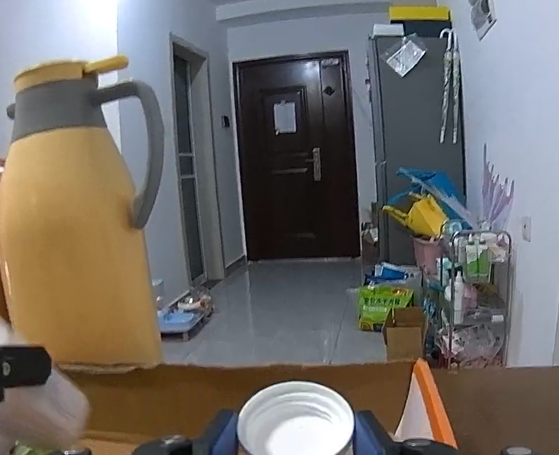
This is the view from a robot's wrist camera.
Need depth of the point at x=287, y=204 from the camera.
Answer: About 462.8 cm
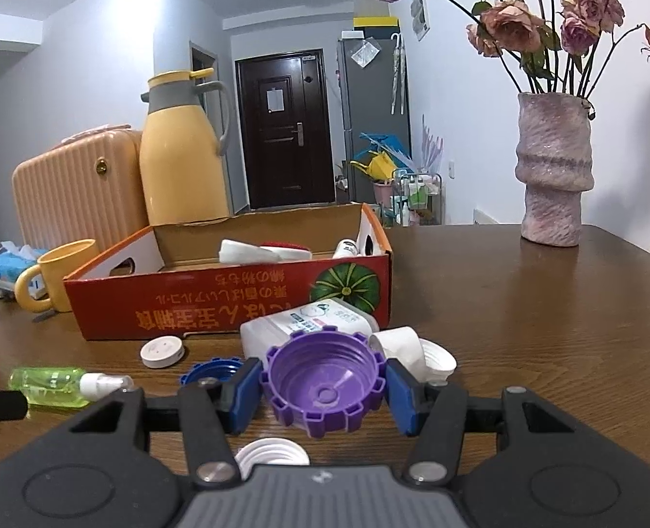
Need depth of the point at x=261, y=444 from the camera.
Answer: About 17.6 cm
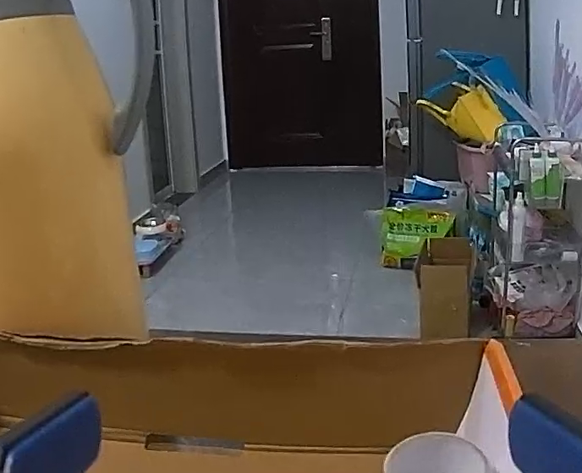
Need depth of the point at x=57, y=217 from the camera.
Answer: About 36.0 cm
